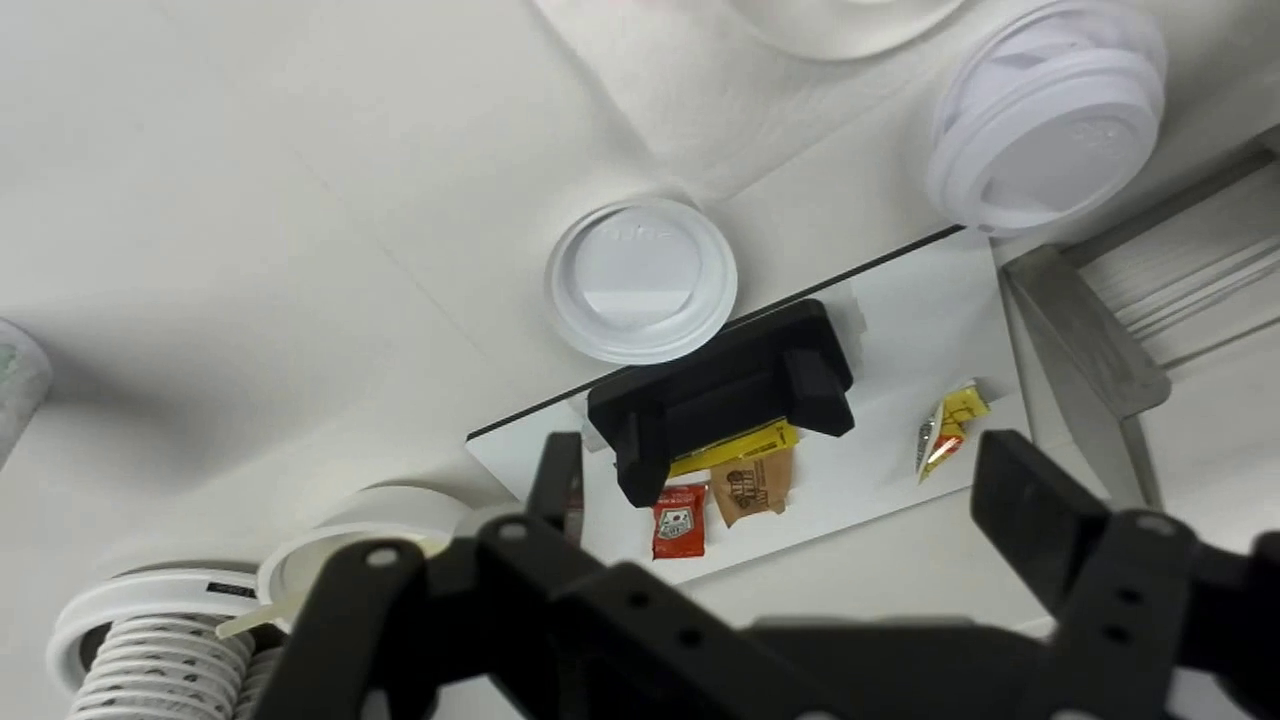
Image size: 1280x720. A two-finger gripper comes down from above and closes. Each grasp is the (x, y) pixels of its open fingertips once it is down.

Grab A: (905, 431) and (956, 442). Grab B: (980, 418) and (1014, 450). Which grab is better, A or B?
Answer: A

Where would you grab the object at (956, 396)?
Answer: [[914, 409], [967, 431]]

